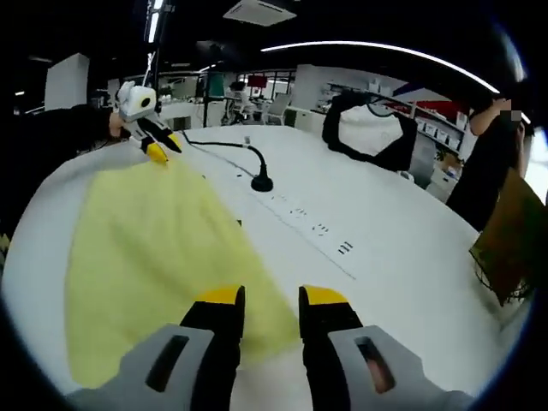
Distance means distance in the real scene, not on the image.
[request] How far is it from point [378, 298] over to point [345, 254]?
[reply] 0.069 m
[request] Point [285, 327] is how far from the camera?
[reply] 0.120 m
[request] I want to know how far the faint outlined template @ [317, 235] is from the camera.
[reply] 0.225 m
